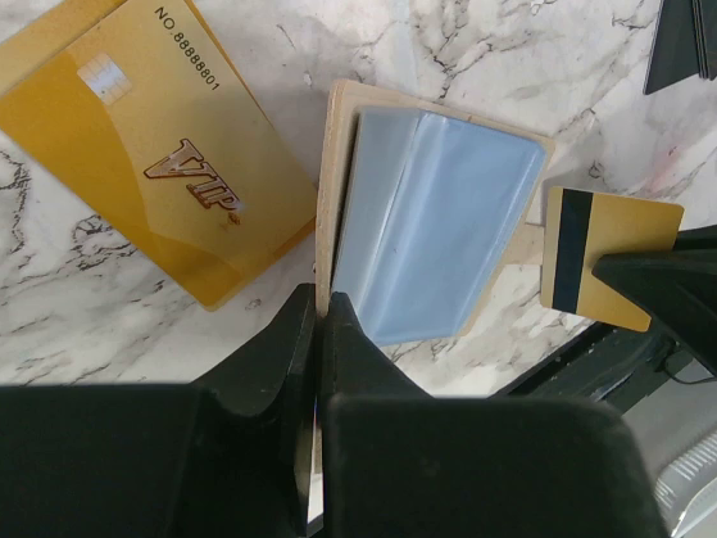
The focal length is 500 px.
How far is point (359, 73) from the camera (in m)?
0.163
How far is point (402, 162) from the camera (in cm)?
17.3
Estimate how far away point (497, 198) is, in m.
0.211
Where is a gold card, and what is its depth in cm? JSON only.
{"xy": [141, 118], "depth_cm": 13.3}
